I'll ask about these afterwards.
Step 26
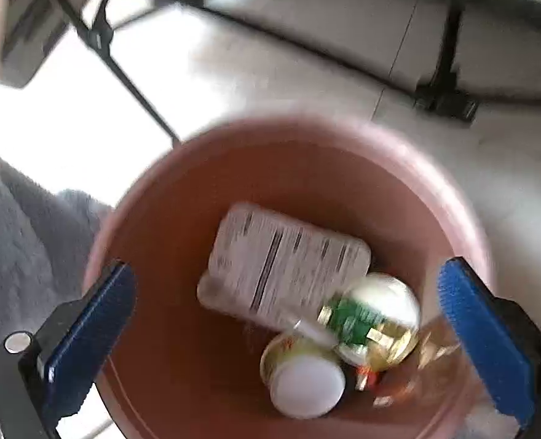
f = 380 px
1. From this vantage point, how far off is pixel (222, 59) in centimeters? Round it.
Approximately 71cm.
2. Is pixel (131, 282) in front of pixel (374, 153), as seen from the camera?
Yes.
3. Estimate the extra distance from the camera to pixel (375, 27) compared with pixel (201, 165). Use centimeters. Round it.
Approximately 37cm.
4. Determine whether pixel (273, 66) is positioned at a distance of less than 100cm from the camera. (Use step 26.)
Yes.
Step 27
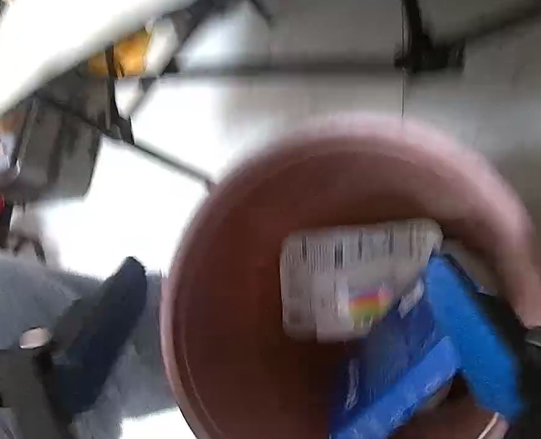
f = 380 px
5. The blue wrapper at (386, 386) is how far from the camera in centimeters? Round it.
Approximately 23cm.
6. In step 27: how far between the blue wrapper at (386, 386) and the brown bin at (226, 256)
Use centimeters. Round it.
Approximately 16cm.
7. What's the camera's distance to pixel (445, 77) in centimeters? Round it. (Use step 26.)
Approximately 24cm.
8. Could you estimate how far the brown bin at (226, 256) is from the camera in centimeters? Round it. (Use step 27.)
Approximately 31cm.
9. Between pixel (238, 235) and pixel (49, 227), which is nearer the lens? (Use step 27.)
Pixel (238, 235).
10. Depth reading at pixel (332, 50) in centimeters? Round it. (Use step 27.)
Approximately 67cm.
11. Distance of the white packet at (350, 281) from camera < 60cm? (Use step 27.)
Yes.
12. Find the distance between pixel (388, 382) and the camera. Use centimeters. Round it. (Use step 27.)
Approximately 23cm.
